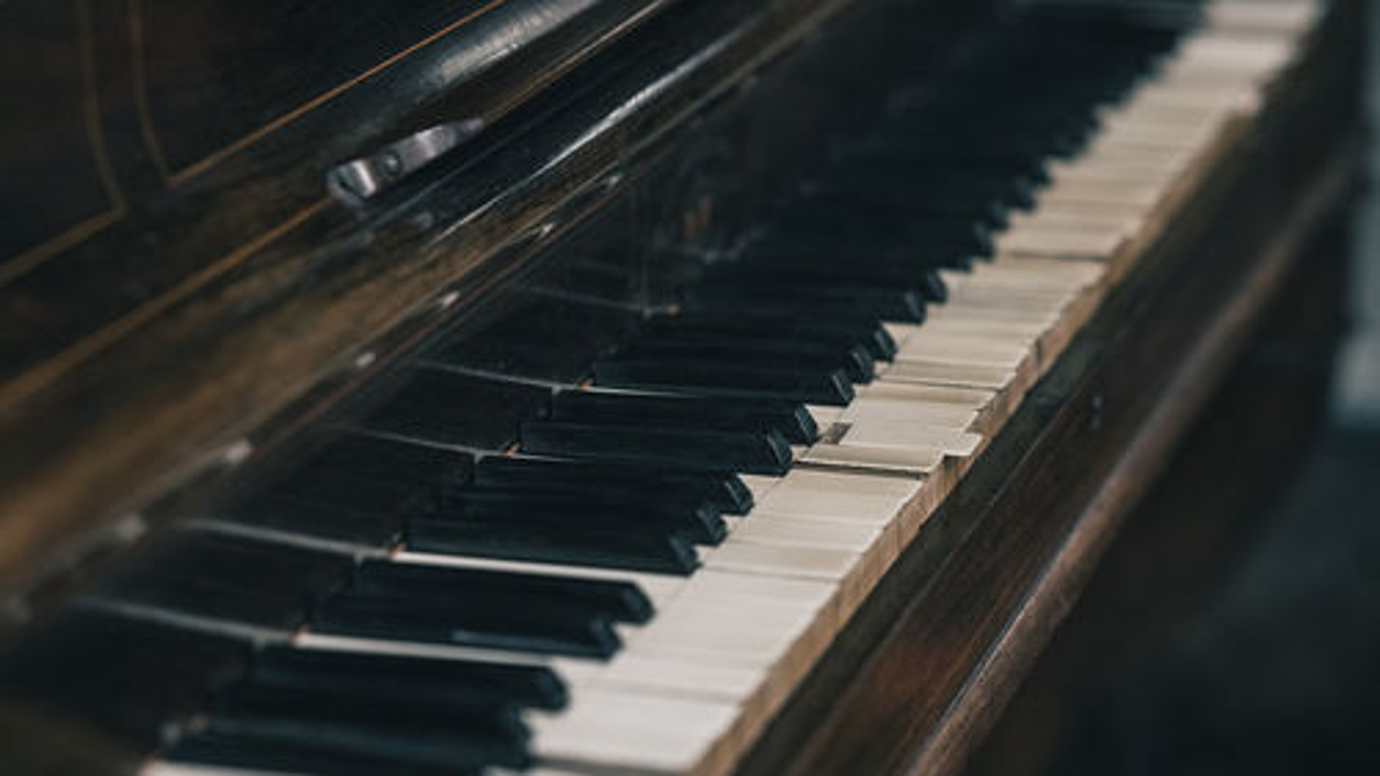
I'm trying to figure out if the black key @ 371,724 or point 721,396 is closer to the camera. Which?
=> The black key @ 371,724 is the nearer one.
How far does the piano key @ 409,675 lie from the point of view of this shot (centimetres)? Round it.
=> Approximately 75 cm.
How far off is point 387,247 from whoever took this picture (centimetres)? Round it.
=> The camera is 84 cm from point 387,247.
what depth is point 197,189 at
In centimetres, please. Round it.
=> Depth: 84 cm.
Report the depth value at point 647,603. In centimetres, please. Round it.
=> Around 78 cm.
